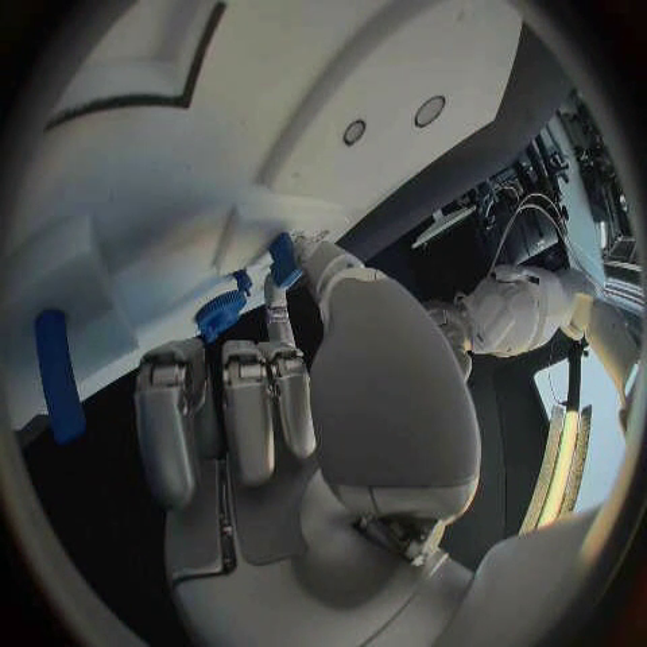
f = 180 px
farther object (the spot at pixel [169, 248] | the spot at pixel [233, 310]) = the spot at pixel [233, 310]
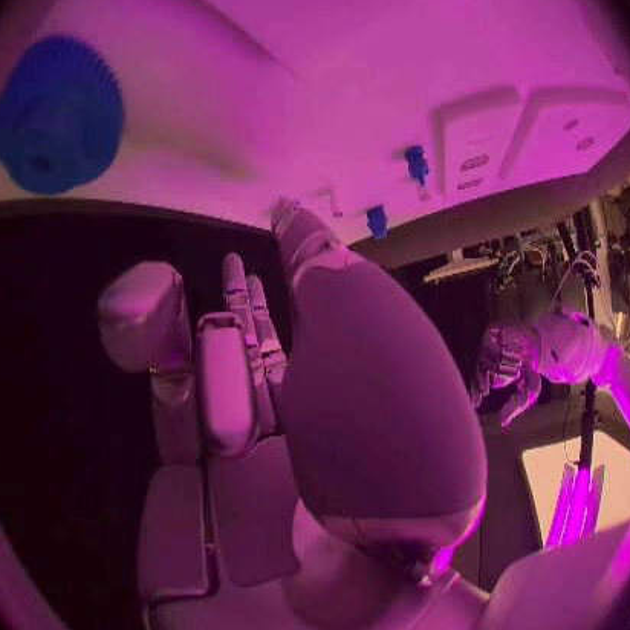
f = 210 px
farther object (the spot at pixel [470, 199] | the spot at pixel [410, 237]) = the spot at pixel [410, 237]
